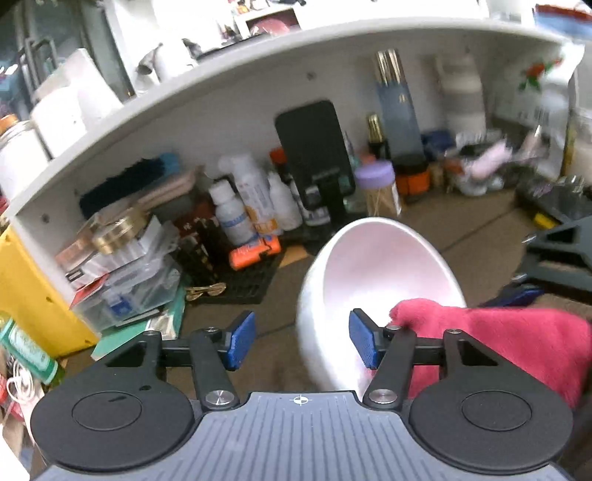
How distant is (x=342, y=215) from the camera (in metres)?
0.319

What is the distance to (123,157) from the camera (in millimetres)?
356

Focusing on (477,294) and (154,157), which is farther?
(154,157)

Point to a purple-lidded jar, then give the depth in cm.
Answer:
[377, 185], 29.8 cm

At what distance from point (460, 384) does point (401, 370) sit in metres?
0.018

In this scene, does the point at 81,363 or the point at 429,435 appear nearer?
the point at 429,435

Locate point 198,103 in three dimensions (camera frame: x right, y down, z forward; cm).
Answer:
(-15.4, -22.1, 34.7)

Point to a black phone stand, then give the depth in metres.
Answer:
[318,167], 0.291 metres

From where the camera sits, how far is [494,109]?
1.175 feet

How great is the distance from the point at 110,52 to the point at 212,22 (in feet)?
3.562

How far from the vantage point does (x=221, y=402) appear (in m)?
0.059

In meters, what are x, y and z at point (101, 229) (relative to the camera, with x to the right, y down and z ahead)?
(-0.238, -0.025, 0.264)

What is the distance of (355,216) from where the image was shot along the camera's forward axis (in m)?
0.330

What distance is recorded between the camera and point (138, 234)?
0.276 m

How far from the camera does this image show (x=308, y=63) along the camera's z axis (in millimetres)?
345

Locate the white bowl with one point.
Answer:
[377,281]

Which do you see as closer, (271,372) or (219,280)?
(271,372)

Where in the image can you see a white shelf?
(229, 81)

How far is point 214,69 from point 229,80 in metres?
0.147

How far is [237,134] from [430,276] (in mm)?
339

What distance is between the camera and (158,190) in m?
0.333
